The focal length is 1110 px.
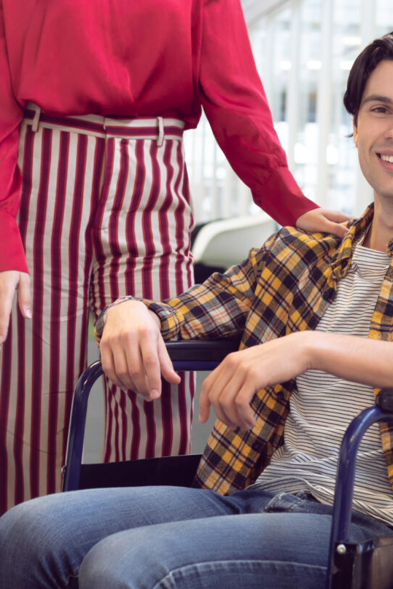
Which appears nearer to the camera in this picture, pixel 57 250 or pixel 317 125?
pixel 57 250

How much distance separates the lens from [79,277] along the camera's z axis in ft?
5.98

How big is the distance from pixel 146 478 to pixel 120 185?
49cm

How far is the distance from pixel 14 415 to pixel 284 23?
10054 millimetres

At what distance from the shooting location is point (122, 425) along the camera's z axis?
1.84 m

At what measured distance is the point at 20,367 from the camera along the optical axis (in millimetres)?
1826

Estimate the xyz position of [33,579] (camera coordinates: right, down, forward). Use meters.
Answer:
(-0.19, 0.34, 1.33)

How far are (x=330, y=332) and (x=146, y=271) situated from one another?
0.37m

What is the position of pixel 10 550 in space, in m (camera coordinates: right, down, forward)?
(-0.22, 0.31, 1.35)

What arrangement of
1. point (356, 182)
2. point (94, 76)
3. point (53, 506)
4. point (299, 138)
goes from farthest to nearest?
1. point (299, 138)
2. point (356, 182)
3. point (94, 76)
4. point (53, 506)

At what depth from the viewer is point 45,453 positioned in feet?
6.13

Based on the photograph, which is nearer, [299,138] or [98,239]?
[98,239]

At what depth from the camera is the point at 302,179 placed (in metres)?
10.4

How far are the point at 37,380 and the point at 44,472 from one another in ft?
0.55

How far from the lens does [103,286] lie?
1825 mm

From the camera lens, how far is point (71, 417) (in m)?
1.65

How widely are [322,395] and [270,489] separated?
15 cm

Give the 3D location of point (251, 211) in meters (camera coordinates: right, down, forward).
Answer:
(0.59, -0.88, 11.70)

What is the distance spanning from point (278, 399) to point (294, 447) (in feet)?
0.25

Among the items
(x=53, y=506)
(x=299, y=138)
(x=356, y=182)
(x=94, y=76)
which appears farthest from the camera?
(x=299, y=138)

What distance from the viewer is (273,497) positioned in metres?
1.53

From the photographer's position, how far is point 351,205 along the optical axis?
8.28 metres

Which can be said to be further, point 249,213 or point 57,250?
point 249,213
